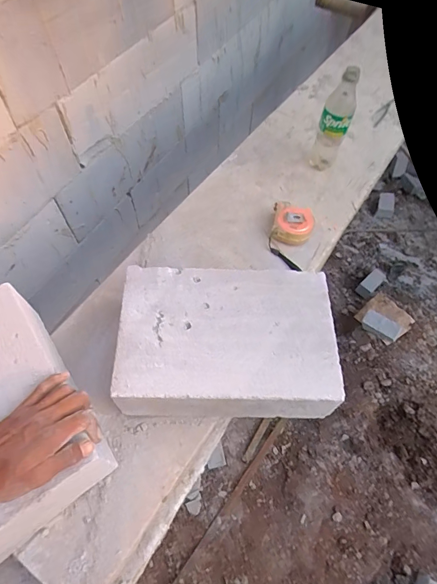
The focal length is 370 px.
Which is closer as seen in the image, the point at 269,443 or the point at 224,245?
the point at 224,245

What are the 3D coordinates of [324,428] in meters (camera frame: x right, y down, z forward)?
(0.602, 0.778, 2.122)

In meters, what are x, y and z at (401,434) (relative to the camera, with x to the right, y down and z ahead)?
(1.026, 0.794, 2.084)

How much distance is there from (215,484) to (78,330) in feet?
5.961

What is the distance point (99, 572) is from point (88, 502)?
0.078 m

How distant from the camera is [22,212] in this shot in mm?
941

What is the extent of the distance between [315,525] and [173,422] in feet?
5.783

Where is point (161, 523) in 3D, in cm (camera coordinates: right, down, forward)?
(-7.9, 32.1, 51.8)

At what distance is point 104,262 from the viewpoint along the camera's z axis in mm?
1280

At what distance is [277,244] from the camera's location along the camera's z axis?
725 millimetres

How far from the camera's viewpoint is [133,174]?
131.6 cm

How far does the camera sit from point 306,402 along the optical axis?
0.489m

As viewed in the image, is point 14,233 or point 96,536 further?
point 14,233

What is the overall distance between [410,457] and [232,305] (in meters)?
2.044

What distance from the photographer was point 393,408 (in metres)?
2.101

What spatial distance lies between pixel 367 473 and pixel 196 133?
1.920 m

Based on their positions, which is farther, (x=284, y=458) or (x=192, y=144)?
(x=284, y=458)

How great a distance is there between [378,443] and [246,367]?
188.0cm

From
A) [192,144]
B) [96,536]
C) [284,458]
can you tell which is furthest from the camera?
[284,458]

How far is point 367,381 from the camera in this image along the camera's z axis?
2164mm

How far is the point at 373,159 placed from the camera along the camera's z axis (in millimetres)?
884

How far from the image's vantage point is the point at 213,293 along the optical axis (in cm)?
55.3

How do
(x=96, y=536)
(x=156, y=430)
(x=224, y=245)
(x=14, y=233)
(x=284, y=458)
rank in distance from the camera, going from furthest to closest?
(x=284, y=458), (x=14, y=233), (x=224, y=245), (x=156, y=430), (x=96, y=536)
